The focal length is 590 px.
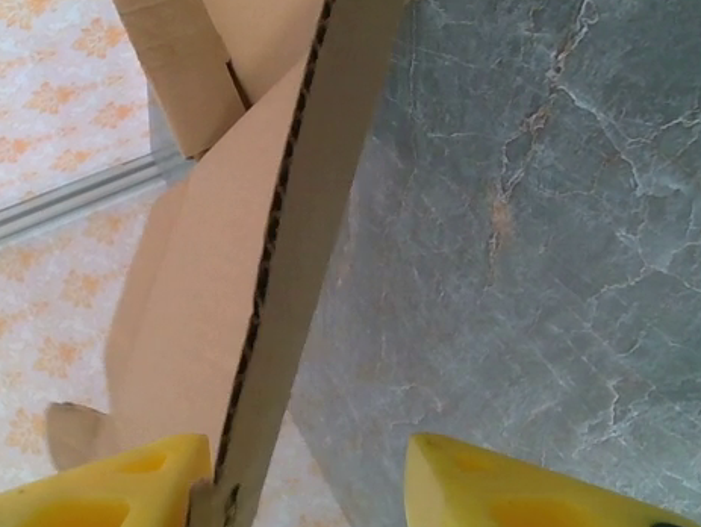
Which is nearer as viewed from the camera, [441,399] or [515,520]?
[515,520]

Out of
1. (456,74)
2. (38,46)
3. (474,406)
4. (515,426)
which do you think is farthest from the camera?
(38,46)

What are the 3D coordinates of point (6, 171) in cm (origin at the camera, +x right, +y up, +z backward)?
(-41.2, 11.0, -67.4)

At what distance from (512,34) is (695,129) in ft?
0.203

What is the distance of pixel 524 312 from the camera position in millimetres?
243

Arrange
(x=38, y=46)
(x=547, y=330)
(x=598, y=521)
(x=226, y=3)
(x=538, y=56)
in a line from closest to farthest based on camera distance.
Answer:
(x=598, y=521) < (x=538, y=56) < (x=547, y=330) < (x=226, y=3) < (x=38, y=46)

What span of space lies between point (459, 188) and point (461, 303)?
0.205ft

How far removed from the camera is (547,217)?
209mm

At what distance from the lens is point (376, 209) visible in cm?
31.1

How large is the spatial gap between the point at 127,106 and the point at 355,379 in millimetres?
450

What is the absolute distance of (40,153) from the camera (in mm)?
678

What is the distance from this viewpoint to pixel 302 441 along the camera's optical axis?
765 mm

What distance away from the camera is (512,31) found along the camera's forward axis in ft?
0.606

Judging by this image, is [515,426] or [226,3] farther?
[226,3]

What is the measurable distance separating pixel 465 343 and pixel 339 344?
0.171 metres

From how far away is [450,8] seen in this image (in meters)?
0.201

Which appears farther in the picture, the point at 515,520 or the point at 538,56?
the point at 538,56

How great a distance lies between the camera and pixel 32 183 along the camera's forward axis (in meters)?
0.729

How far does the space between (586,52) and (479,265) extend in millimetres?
107

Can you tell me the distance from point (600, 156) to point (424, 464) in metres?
0.131

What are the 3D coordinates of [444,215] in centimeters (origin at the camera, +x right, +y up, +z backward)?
(4.1, 2.1, -26.1)

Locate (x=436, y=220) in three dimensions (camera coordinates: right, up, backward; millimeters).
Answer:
(38, 20, -268)

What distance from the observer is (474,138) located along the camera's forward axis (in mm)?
222
